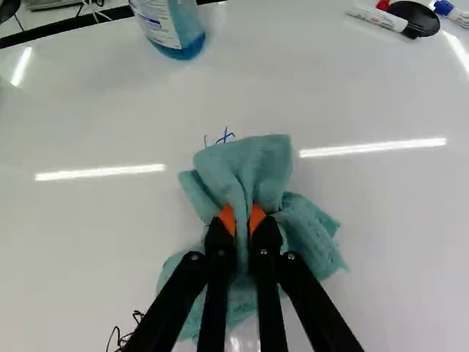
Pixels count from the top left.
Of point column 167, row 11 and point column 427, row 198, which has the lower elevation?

Point column 427, row 198

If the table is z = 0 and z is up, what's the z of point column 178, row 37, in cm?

About 3.8 cm

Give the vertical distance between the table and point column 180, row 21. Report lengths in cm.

About 5.5 cm

